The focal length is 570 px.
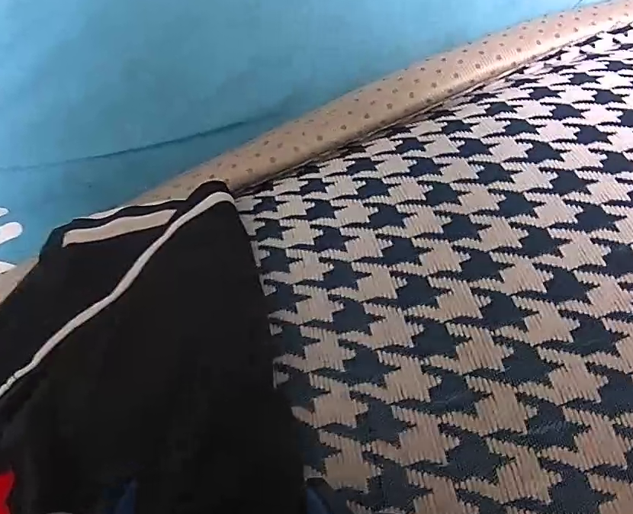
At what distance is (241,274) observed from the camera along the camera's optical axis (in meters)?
0.229

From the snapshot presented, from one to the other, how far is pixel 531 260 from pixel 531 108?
9.8 cm

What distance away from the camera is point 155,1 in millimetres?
285

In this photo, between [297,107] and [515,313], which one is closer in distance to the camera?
[515,313]

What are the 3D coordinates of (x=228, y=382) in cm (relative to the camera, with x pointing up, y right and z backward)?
(-4.3, -3.0, -19.1)

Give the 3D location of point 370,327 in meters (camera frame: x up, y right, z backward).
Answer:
(-0.025, 0.019, -0.201)

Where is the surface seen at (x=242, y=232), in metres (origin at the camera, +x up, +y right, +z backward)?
(0.011, -0.032, -0.250)

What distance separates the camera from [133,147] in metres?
0.312

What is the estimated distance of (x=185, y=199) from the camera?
0.289 metres

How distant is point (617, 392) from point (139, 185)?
270 millimetres

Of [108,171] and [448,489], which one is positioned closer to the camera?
[448,489]

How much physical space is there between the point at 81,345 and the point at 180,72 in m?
0.160

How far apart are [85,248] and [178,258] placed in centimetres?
6.1

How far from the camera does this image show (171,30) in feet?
0.955

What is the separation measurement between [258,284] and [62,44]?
0.624 feet

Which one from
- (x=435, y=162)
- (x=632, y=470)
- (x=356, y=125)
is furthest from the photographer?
(x=356, y=125)

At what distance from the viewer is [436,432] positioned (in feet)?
0.536

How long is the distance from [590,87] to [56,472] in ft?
0.966

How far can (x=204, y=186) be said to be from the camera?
0.890ft

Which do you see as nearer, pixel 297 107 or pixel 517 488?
pixel 517 488

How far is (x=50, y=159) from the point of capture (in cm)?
30.9

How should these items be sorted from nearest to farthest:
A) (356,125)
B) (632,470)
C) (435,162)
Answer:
1. (632,470)
2. (435,162)
3. (356,125)

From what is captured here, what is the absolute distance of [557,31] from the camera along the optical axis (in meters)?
0.289
